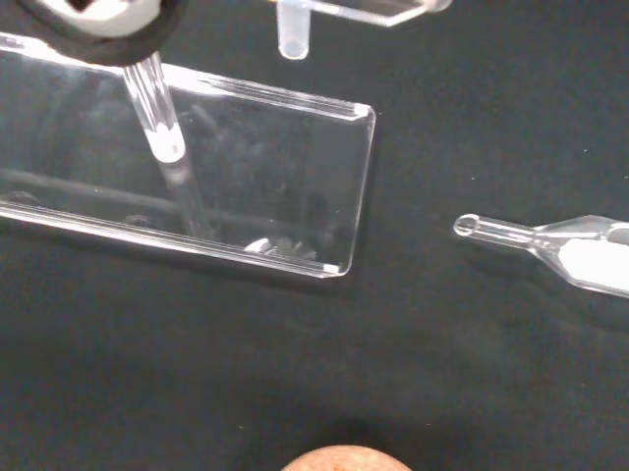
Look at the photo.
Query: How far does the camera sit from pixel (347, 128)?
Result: About 31.7 centimeters
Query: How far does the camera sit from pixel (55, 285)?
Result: About 27.8 centimeters
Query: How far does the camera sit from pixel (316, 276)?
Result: About 28.9 centimeters
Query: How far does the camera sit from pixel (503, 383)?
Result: About 27.9 centimeters
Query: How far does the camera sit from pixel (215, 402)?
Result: About 26.6 centimeters
